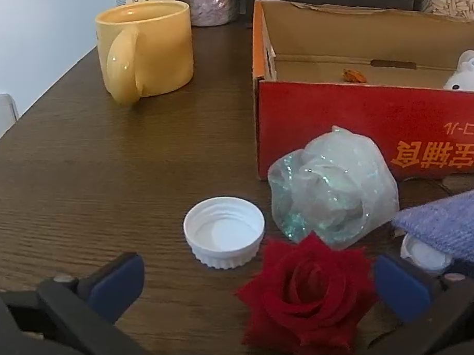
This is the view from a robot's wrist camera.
Two claims: the red rose at pixel (307, 302) is to the left of the yellow mug, or the red rose at pixel (307, 302) is to the right of the yellow mug, from the camera's view. Which direction appears in the false claim: left or right?
left
If the yellow mug and the red rose at pixel (307, 302) were swept leftward together in the camera's view, which of the yellow mug or the red rose at pixel (307, 302) would be at the back, liable to be bumped from behind?
the red rose
Which side edge of the frame is the open red cardboard box at pixel (418, 131) closest to: right or left?
right
If a waterline drawn on the image rose steadily from its bottom edge, which of the yellow mug or the white bottle cap at pixel (224, 230) would it reach first?
the white bottle cap
